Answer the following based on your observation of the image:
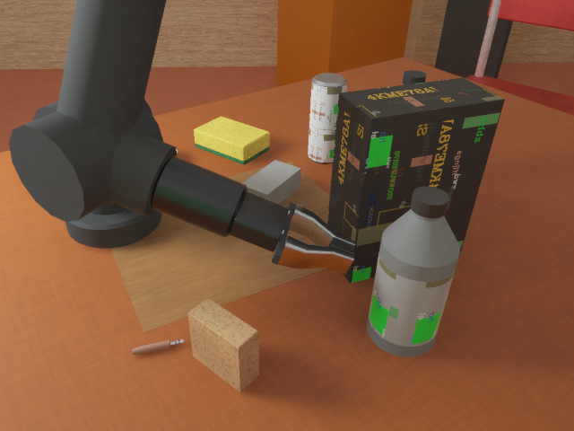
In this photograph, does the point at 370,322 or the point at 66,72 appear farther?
the point at 370,322

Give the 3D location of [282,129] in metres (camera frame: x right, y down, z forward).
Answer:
(-0.009, -0.157, 0.902)

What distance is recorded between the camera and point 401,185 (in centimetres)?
50.9

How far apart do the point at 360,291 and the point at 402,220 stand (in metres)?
0.147

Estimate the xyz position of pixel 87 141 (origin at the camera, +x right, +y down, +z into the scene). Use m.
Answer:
(-0.166, -0.062, 0.408)

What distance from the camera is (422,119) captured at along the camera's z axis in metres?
0.473

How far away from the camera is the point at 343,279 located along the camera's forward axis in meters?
0.570

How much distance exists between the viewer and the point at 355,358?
1.566 ft

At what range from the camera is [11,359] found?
0.464 m

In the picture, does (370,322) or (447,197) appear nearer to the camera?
(447,197)

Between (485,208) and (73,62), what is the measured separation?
0.557m

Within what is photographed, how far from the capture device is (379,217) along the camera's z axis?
524 millimetres

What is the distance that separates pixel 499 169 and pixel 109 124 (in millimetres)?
621

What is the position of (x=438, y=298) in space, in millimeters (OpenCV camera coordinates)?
(135, 74, 442)

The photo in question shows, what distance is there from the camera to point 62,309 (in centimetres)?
51.9

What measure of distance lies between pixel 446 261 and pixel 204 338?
22.2 cm

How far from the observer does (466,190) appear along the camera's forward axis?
551mm

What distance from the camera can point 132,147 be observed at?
0.430 meters

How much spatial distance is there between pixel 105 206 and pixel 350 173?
300 mm

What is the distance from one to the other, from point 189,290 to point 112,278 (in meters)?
0.093
